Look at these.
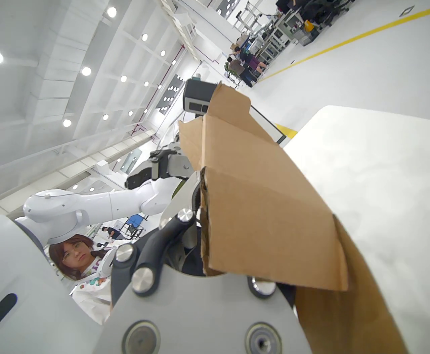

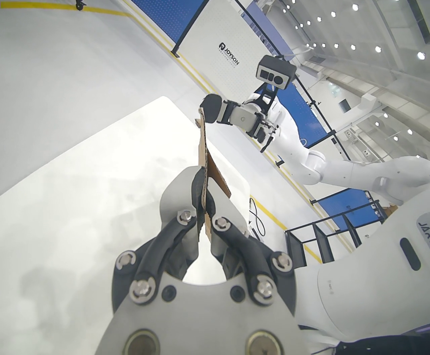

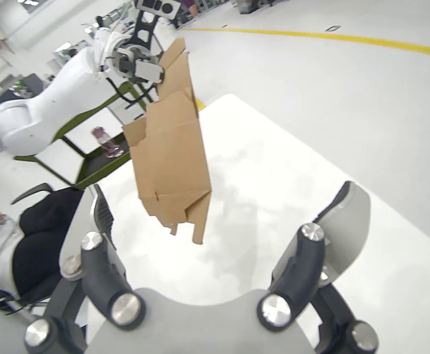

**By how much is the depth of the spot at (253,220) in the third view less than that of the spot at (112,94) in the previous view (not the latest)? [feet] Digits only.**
3.0

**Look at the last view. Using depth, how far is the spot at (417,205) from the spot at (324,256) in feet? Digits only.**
3.5

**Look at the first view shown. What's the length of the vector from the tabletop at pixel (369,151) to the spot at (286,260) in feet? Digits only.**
1.2

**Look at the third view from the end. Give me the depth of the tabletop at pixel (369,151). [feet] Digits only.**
0.9

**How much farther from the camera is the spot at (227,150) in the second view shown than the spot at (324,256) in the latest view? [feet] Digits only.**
7.1

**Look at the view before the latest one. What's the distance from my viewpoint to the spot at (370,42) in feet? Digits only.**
10.5

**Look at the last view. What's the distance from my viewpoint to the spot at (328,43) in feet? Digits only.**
5.7

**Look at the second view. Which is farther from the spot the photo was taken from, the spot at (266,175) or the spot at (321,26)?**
spot at (321,26)

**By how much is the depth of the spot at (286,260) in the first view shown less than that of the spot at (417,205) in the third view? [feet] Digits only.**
2.4

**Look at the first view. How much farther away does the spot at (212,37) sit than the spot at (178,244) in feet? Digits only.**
14.1

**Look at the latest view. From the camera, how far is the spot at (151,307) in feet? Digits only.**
0.2

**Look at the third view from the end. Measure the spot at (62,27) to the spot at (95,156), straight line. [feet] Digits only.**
12.6

